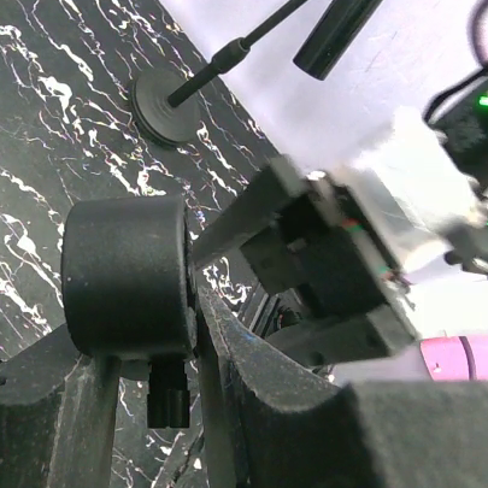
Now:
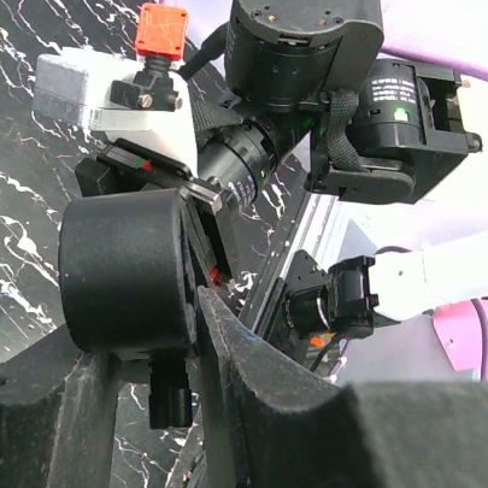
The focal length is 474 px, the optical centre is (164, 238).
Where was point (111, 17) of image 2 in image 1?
[123, 24]
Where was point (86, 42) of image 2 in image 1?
[97, 47]
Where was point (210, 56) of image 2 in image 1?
[219, 69]
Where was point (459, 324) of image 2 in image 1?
[445, 351]
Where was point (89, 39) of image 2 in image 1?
[101, 44]
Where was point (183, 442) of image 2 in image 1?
[169, 451]
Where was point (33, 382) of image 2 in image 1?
on the gripper
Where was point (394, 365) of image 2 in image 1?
hidden
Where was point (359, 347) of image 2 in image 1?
[347, 366]
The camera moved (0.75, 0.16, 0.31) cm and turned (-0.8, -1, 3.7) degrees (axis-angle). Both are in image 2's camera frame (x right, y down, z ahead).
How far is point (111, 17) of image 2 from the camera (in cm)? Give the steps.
Same point in image 1: (123, 24)
Lens distortion: small
Corrected for the turn = (123, 24) rotated by (0.8, 1, -3.7) degrees = (117, 19)
Parallax in x = 117 − 111 = 6 px, too small to triangulate
Depth ≈ 61.9 cm
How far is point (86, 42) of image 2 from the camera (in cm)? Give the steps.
Same point in image 1: (97, 47)
Lens distortion: small
Corrected for the turn = (97, 47) rotated by (0.8, 1, -3.7) degrees = (93, 44)
Parallax in x = 93 − 86 = 7 px, too small to triangulate
Depth ≈ 58.0 cm
